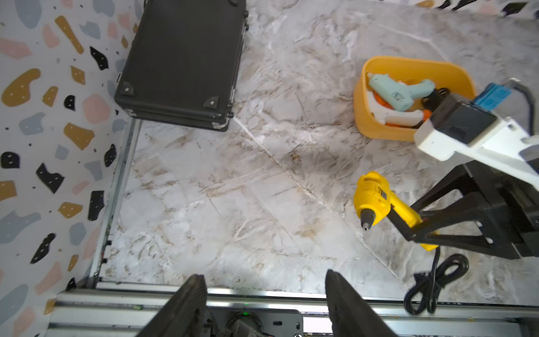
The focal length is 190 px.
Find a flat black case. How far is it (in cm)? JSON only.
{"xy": [180, 58], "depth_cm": 36.7}
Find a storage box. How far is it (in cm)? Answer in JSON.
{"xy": [408, 63], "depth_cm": 40.3}
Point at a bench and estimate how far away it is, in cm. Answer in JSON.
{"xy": [233, 189], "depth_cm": 37.6}
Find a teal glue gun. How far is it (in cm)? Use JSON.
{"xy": [399, 90], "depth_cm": 39.0}
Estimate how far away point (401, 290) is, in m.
0.349
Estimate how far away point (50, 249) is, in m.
0.302
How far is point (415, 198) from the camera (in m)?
0.392
